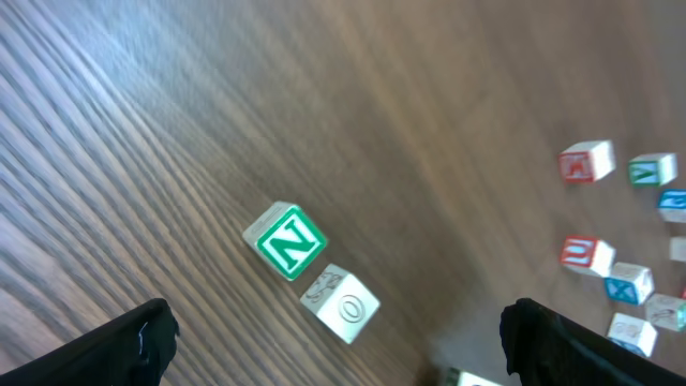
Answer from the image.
If the wrist camera were remounted upside down, on which side of the red-printed white cube @ (586,256) would the gripper show up in its photos, right or left?
right
Is the strip of image to the left of the blue-printed cube @ (629,285) narrower than the strip to its right?
no
Of the gripper's left or right sides in the wrist camera view, which one lacks the blue-printed cube @ (629,285)?
left
